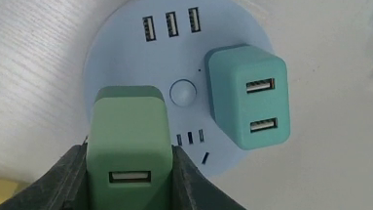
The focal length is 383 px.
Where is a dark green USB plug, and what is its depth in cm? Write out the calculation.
Position in the image: (124, 134)
Edge pixels: (87, 166), (171, 166)
Size in pixels = 171 - 87 = 84 px
Physical size ≈ 2.5 cm
Depth = focal length · physical size / size in pixels = 383 · 2.5 / 84 = 11.4 cm
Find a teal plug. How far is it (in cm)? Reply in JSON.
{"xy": [250, 94], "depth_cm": 16.1}
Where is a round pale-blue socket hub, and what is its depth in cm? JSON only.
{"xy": [134, 55], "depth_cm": 19.6}
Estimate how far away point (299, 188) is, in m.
0.264
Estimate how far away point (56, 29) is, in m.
0.216
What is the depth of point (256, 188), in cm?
26.0
